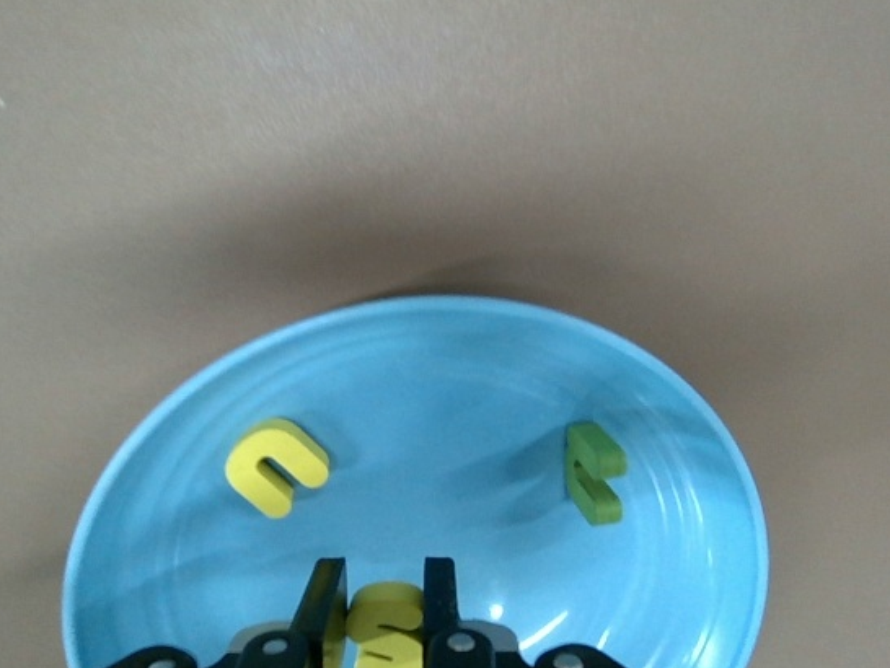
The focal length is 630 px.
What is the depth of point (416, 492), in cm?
18.6
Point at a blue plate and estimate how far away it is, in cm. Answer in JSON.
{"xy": [440, 401], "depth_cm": 17.7}
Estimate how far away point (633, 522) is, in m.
0.19
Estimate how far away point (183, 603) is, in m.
0.18
